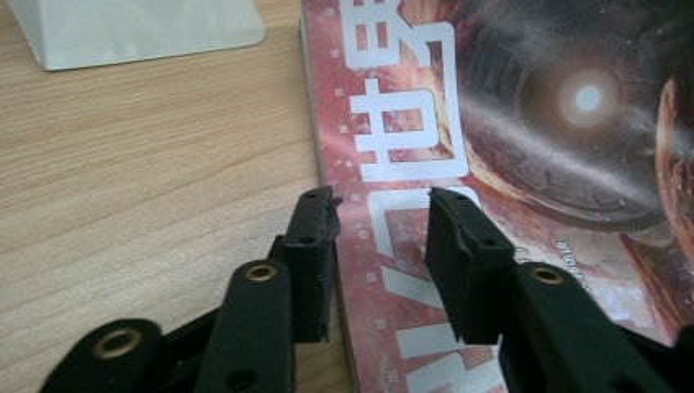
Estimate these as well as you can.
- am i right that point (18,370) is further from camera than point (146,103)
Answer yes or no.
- no
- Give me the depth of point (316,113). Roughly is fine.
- I'd estimate 13 centimetres.
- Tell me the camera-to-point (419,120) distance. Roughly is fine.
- Its depth is about 12 centimetres.
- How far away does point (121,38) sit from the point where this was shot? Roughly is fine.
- About 14 centimetres from the camera.
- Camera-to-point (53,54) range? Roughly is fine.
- About 13 centimetres.
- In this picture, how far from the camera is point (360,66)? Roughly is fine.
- Somewhere near 13 centimetres.
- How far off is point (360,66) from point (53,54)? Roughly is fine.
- Somewhere around 11 centimetres.
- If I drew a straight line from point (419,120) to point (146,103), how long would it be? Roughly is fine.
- approx 10 centimetres
